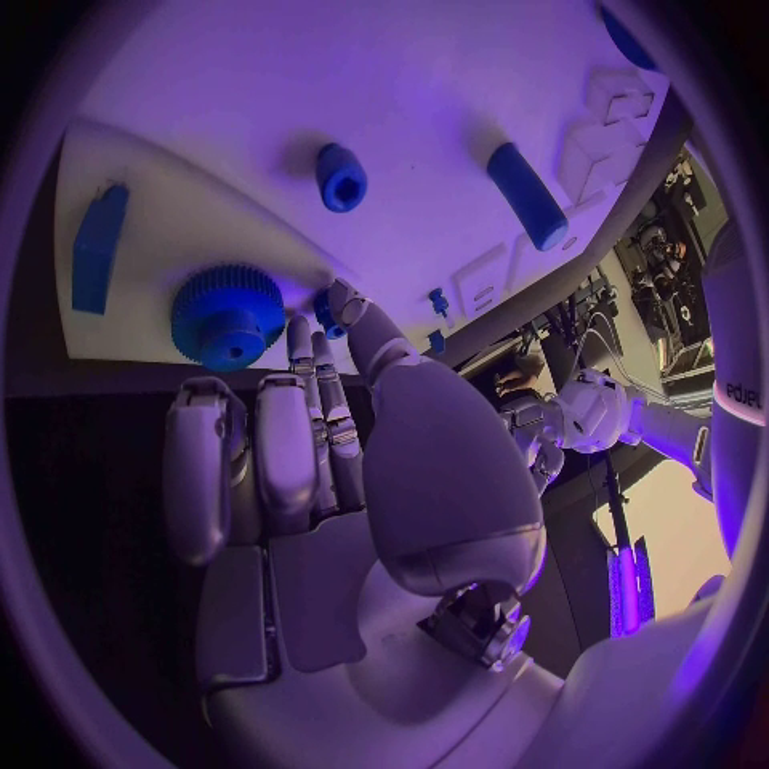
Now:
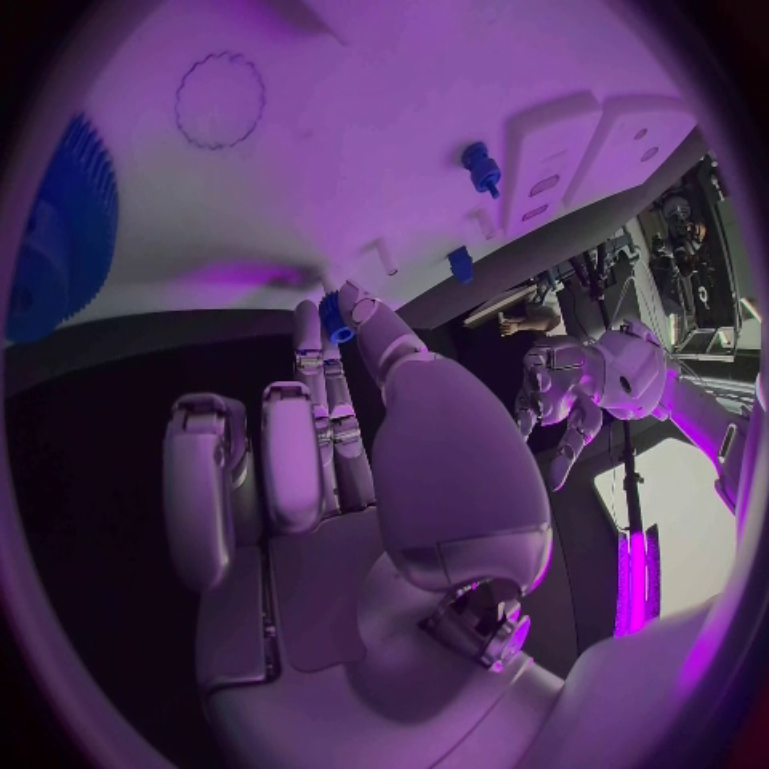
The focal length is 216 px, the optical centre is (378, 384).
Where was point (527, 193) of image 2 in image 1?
[472, 299]
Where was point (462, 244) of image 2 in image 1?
[437, 328]
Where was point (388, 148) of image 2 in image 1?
[389, 303]
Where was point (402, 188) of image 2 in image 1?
[396, 315]
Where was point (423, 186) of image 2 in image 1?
[407, 312]
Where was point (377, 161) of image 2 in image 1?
[384, 308]
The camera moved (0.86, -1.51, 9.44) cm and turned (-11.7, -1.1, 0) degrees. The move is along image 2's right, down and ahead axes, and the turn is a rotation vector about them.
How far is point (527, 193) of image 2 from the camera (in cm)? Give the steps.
Match in image 1: (472, 299)
Lens distortion: too large to triangulate
Estimated depth ≈ 10.1 cm
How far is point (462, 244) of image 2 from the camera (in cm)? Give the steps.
Match in image 1: (437, 328)
Lens distortion: too large to triangulate
Estimated depth ≈ 16.9 cm
